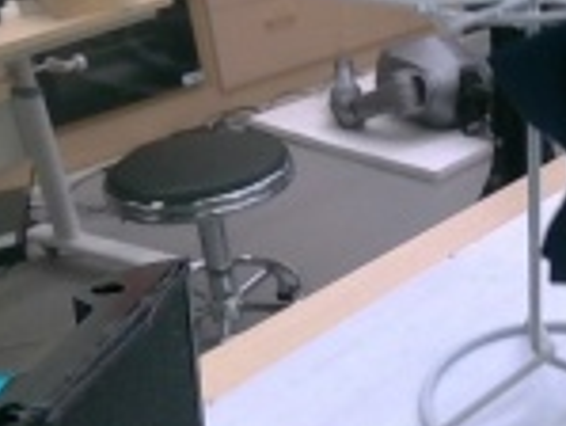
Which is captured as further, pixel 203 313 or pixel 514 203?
pixel 203 313

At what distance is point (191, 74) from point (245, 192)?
169.0cm

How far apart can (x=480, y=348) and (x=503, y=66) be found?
227 mm

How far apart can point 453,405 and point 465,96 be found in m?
2.180

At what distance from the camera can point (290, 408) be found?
43.6 centimetres

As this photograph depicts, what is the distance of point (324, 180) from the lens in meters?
2.409

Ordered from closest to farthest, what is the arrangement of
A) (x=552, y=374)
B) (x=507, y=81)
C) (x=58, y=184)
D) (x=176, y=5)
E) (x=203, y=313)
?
1. (x=507, y=81)
2. (x=552, y=374)
3. (x=203, y=313)
4. (x=58, y=184)
5. (x=176, y=5)

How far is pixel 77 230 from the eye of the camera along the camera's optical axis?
2109mm

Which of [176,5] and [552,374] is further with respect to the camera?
[176,5]

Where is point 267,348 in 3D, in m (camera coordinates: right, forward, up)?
(-0.008, 0.527, -0.086)

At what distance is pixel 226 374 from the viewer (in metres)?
0.508

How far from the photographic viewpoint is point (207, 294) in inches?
63.81

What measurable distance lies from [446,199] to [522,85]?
1.944m

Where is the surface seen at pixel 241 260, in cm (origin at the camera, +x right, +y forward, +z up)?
(-8.0, 171.9, -9.9)

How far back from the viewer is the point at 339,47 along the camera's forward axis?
3.275 meters

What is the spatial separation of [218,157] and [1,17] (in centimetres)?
51.8

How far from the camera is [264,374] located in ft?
1.539

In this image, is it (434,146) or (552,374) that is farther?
(434,146)

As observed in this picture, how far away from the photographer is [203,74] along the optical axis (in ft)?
9.753

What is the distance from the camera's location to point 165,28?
2.864 metres

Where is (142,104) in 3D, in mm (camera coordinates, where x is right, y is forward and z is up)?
(-451, 2871, 354)

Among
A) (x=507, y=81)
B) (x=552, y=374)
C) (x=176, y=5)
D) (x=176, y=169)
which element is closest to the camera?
(x=507, y=81)

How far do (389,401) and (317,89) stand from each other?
9.331 ft
